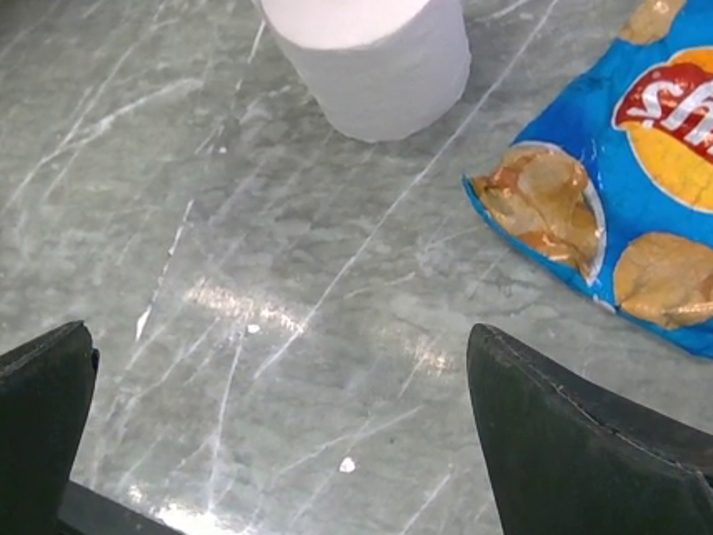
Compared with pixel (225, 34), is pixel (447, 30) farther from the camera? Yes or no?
no
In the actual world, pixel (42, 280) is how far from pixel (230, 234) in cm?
16.3 centimetres
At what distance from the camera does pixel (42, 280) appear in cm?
49.1 centimetres
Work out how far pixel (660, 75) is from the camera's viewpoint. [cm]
37.8 centimetres
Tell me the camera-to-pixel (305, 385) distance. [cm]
40.4 centimetres
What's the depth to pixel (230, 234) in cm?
45.6 centimetres
